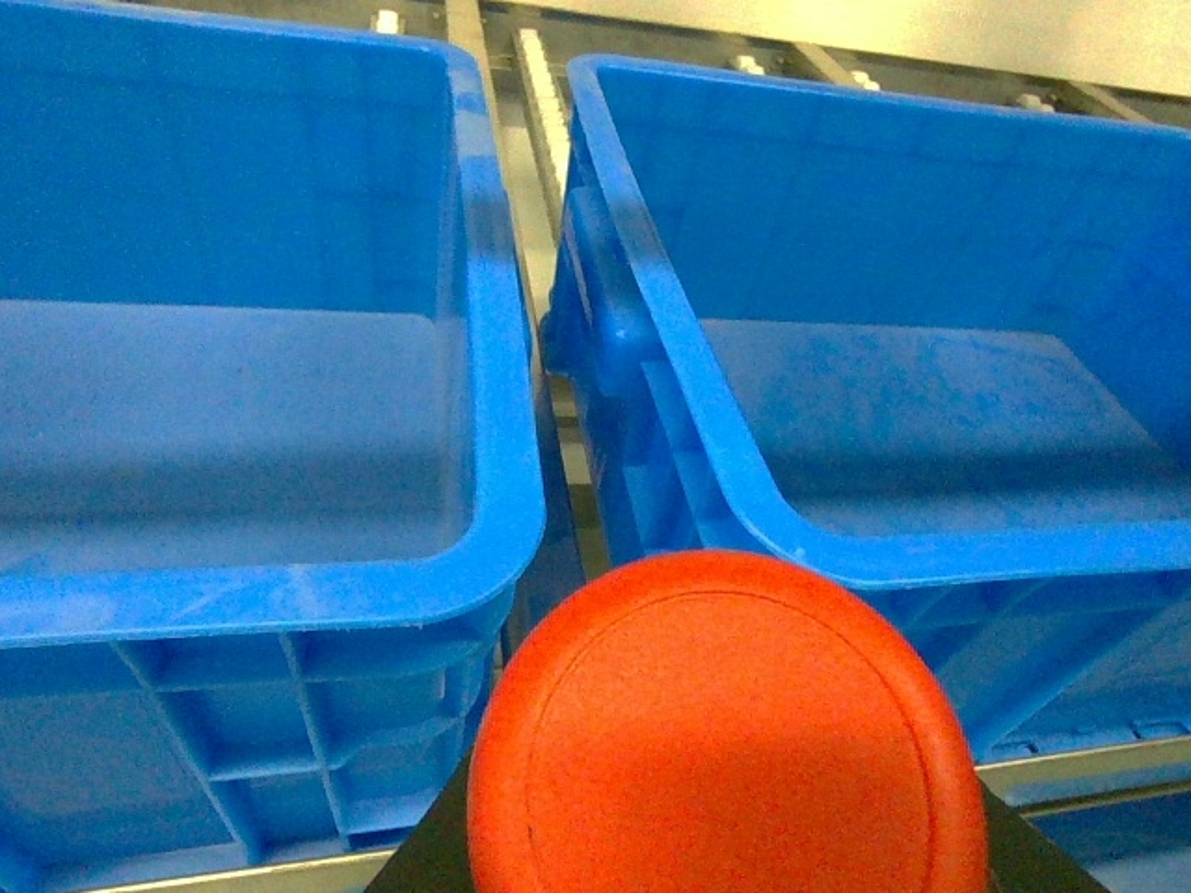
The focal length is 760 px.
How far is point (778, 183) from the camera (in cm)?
43.7
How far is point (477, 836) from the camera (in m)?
0.061
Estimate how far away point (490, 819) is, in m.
0.057
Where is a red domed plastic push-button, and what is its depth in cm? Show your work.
Pixel: (713, 724)
Endpoints: (484, 721), (957, 721)
Size in pixels = 957 - 484 = 473 px
Actual size ≈ 3.8 cm
Depth = focal length · actual size / size in pixels = 760 · 3.8 / 473 = 6.1 cm
